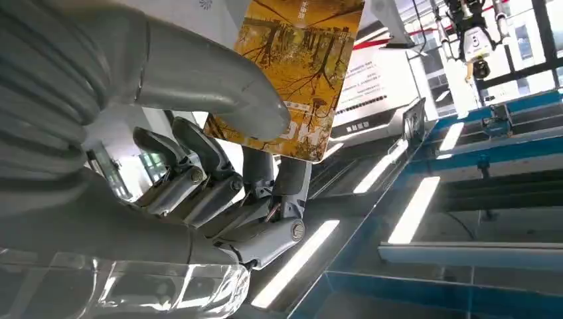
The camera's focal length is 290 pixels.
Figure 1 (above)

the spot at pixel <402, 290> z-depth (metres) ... 2.06
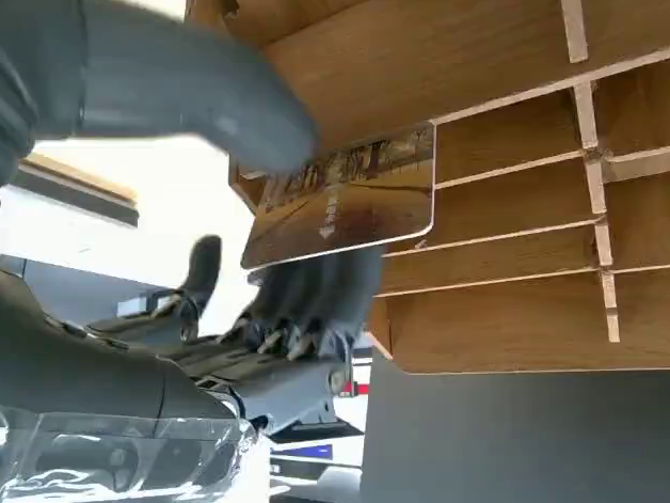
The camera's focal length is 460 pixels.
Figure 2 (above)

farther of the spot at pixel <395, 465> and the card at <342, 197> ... spot at pixel <395, 465>
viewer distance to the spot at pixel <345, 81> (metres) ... 0.15
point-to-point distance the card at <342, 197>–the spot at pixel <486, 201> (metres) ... 0.06
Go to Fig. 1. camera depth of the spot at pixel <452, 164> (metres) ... 3.66
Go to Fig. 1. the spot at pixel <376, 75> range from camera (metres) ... 5.92
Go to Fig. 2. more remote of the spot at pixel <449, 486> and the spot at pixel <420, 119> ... spot at pixel <449, 486>
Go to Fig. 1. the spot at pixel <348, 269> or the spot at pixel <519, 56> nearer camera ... spot at pixel <348, 269>
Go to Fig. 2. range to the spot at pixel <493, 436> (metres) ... 0.29
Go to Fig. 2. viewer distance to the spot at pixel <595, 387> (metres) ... 0.27
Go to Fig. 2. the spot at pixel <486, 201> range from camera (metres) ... 0.16
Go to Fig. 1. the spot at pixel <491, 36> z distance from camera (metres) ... 3.53
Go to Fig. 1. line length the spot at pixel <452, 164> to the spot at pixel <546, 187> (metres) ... 1.04
